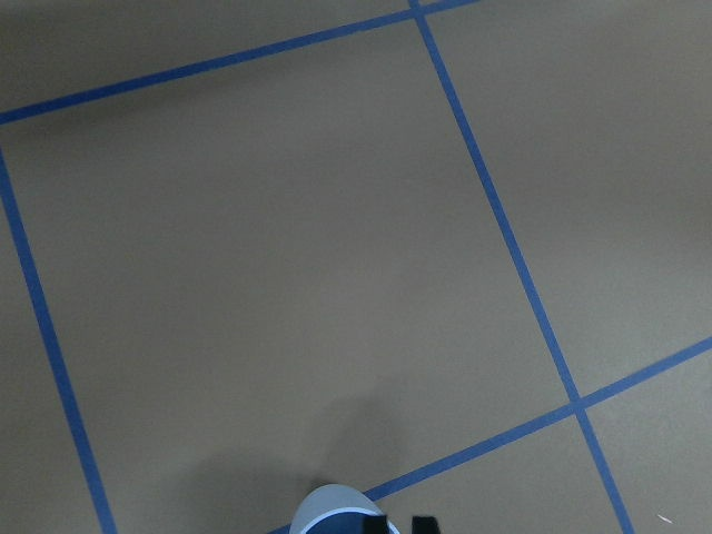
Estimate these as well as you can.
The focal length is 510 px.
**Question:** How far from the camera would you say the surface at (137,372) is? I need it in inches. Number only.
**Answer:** 16.3

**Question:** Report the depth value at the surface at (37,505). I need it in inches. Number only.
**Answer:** 15.3

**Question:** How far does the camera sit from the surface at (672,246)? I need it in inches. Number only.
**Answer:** 19.7

